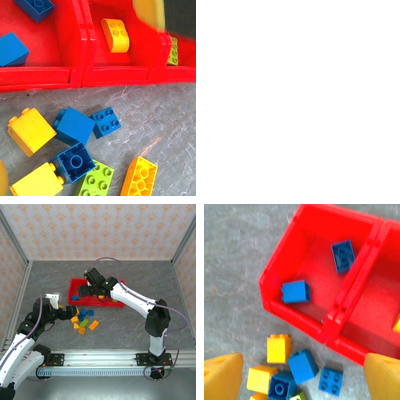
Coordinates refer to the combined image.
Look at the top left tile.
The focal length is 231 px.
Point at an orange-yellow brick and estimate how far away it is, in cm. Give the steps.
Position in the image: (116, 34)
Opposite edges: (110, 19), (122, 52)
Size in the image = √((122 − 110)² + (52 − 19)²) = 35 px
Real size ≈ 5.9 cm
Distance = focal length × real size / size in the image = 231 × 5.9 / 35 = 38.9 cm
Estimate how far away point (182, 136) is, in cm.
37.7
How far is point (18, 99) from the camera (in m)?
0.28
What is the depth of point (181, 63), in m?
0.45
